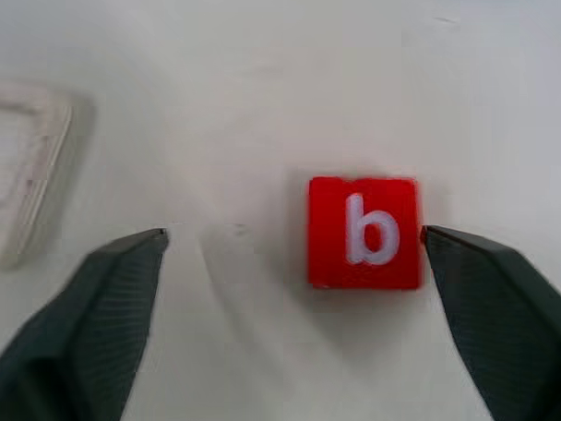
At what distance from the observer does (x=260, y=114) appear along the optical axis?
12.2cm

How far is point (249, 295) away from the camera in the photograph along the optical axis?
11.0cm

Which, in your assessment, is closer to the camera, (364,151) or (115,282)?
(115,282)

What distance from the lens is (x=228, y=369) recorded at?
0.10m

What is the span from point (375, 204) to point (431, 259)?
21 millimetres

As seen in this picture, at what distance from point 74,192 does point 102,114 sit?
0.089ft

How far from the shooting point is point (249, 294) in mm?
110

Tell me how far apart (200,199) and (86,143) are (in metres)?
0.04

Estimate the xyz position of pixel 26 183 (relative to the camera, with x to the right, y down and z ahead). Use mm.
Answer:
(-78, -8, 110)

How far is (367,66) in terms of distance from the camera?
0.412ft

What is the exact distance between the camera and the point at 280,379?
0.10 metres

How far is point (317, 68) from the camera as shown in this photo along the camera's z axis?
4.94 inches

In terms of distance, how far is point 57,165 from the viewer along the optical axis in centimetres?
11.2

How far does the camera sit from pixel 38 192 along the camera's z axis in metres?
0.11

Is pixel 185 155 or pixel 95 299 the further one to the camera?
pixel 185 155

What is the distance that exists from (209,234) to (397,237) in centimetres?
5.6

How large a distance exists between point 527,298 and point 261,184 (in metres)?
0.08

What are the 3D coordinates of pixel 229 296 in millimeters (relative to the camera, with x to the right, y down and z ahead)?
(-15, 26, 110)

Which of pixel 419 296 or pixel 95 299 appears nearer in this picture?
pixel 95 299

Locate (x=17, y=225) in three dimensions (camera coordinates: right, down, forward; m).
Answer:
(-0.079, 0.005, 0.107)
